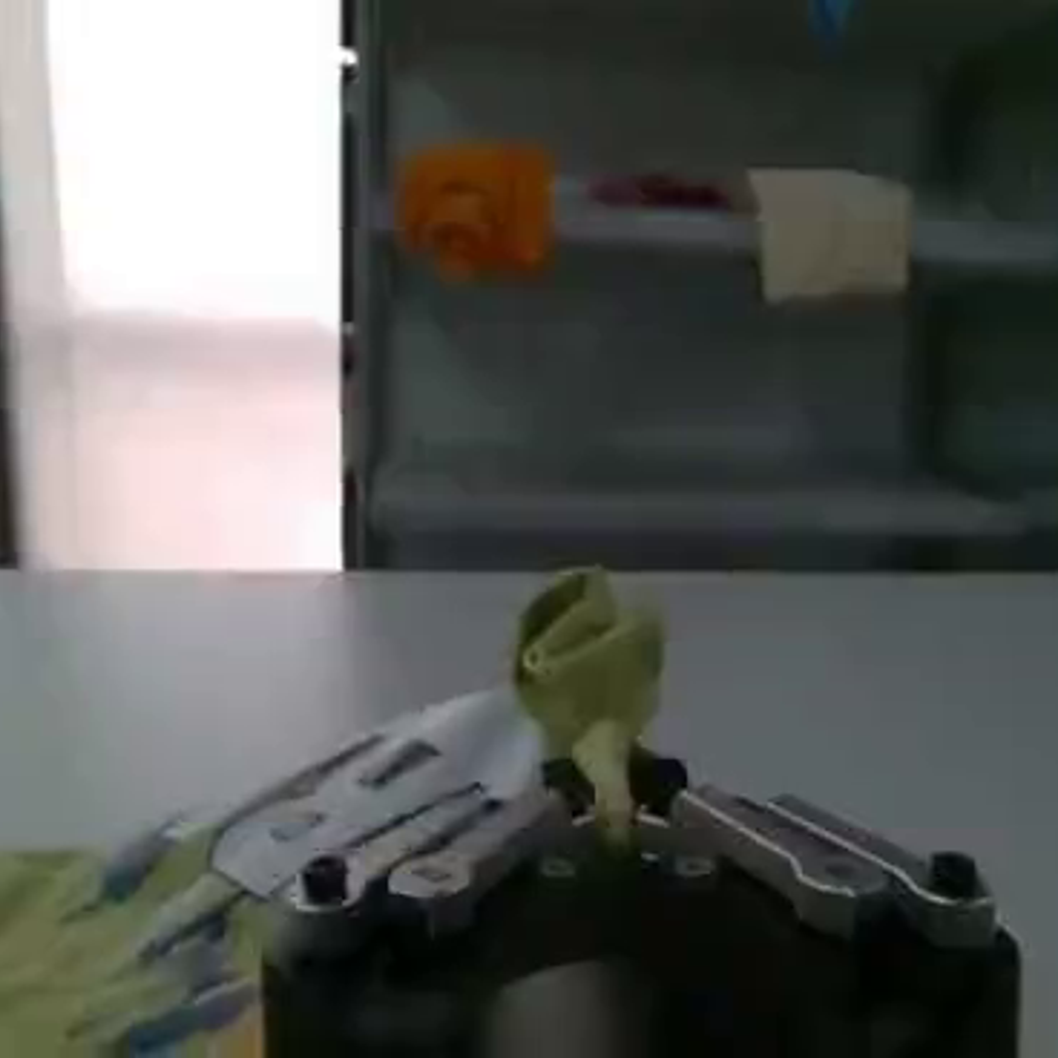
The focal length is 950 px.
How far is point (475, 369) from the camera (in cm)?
152.1
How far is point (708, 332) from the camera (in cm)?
155.0
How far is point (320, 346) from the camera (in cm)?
168.2
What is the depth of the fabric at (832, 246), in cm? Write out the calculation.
True size ≈ 15.0 cm
Opposite edges: (832, 171), (832, 294)
Apparent size = 294 - 171 = 123 px
Distance from the camera = focal length × true size / apparent size = 950 × 15.0 / 123 = 115.9 cm
